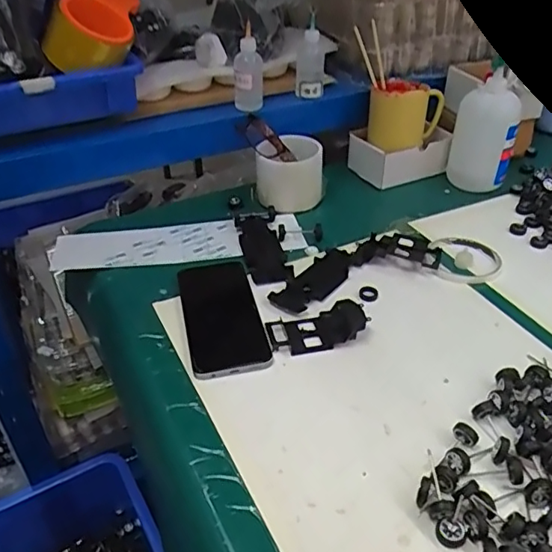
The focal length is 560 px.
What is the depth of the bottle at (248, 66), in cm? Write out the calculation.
Edge pixels: (248, 20), (247, 113)
True size across the view ≈ 11.9 cm
Size in the image = √((248 − 247)² + (113 − 20)²) = 93 px
Depth = focal length × true size ÷ size in the image = 560 × 11.9 ÷ 93 = 71.7 cm
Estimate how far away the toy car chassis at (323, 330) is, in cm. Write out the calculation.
Edge pixels: (271, 347), (369, 317)
True size across the view ≈ 10.0 cm
Size in the image = √((369 − 271)² + (347 − 317)²) = 102 px
Depth = focal length × true size ÷ size in the image = 560 × 10.0 ÷ 102 = 54.9 cm
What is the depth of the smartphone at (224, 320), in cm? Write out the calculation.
Edge pixels: (216, 263), (235, 373)
True size across the view ≈ 11.3 cm
Size in the image = √((235 − 216)² + (373 − 263)²) = 112 px
Depth = focal length × true size ÷ size in the image = 560 × 11.3 ÷ 112 = 56.5 cm
